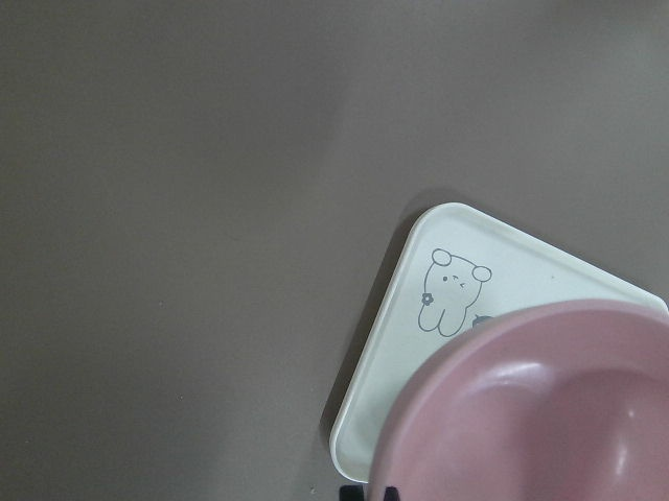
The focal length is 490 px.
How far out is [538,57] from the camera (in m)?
0.37

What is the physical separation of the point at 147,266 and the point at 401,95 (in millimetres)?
202

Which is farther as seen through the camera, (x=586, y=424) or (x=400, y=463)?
(x=586, y=424)

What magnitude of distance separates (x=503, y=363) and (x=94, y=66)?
259mm

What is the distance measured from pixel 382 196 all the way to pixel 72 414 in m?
0.24

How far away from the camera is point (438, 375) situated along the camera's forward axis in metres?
0.19

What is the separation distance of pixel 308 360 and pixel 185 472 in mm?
110

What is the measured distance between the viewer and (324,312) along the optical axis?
0.34m

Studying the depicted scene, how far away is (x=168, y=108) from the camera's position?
282 millimetres

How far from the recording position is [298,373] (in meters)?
0.34

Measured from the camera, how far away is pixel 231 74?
0.29 metres

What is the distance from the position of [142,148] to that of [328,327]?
0.17 meters

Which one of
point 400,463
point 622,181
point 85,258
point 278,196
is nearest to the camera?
point 400,463

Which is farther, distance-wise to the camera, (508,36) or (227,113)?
(508,36)

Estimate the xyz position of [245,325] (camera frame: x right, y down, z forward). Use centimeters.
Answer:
(-6.0, 4.8, 32.2)

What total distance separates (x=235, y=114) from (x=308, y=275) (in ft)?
0.38

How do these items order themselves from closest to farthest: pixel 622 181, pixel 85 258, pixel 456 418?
pixel 456 418 → pixel 85 258 → pixel 622 181

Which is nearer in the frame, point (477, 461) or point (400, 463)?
point (400, 463)

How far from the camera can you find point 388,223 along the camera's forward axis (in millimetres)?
348

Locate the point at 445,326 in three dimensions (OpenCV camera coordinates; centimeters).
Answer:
(8.7, 5.7, 38.1)

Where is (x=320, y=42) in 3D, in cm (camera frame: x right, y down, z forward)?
(-0.9, -13.4, 30.8)

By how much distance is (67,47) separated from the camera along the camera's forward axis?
10.18 inches

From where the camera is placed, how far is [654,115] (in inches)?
16.80
